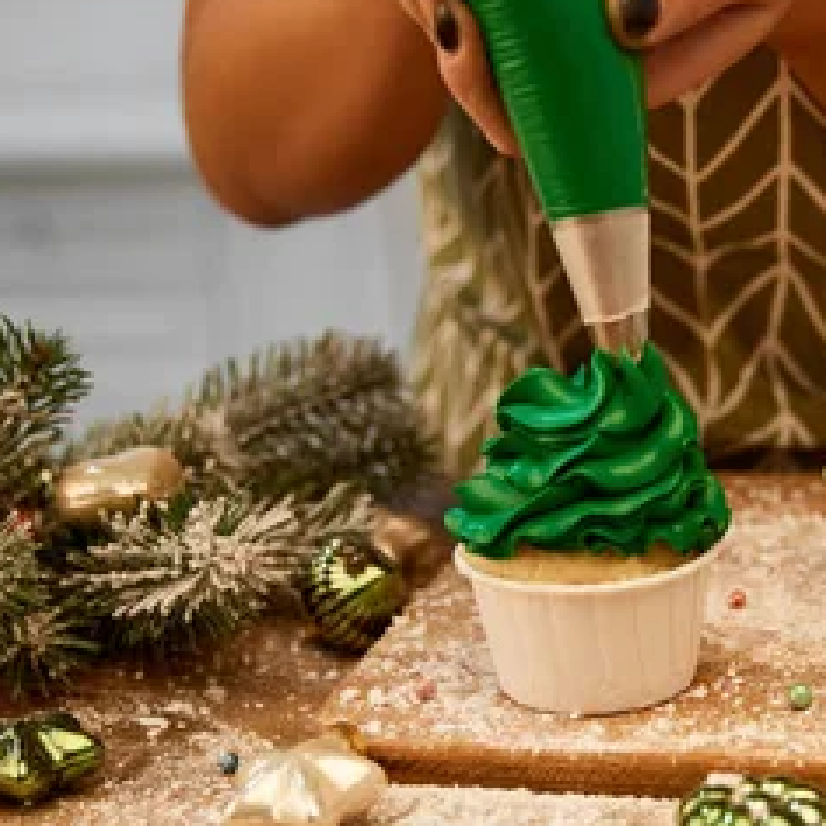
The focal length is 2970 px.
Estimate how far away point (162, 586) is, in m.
0.830
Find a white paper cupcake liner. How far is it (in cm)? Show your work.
Position in the image: (593, 635)
Edges: (488, 638), (698, 635)
Size in the image = √((698 - 488)² + (638 - 635)²) = 210 px
Physical size ≈ 5.6 cm
Distance = focal length × physical size / size in the image = 2970 × 5.6 / 210 = 79.2 cm
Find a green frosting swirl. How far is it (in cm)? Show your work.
Position in the image: (593, 467)
Edges: (456, 491), (701, 453)
Size in the image = √((701 - 456)² + (491 - 453)²) = 248 px
Physical size ≈ 6.7 cm
Distance = focal length × physical size / size in the image = 2970 × 6.7 / 248 = 80.2 cm
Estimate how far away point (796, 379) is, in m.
1.009
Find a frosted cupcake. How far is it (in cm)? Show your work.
Position in the image: (593, 537)
Edges: (586, 712), (600, 351)
Size in the image = √((600 - 586)² + (712 - 351)²) = 361 px
Physical size ≈ 9.7 cm
Distance = focal length × physical size / size in the image = 2970 × 9.7 / 361 = 79.8 cm
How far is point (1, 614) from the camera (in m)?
0.810
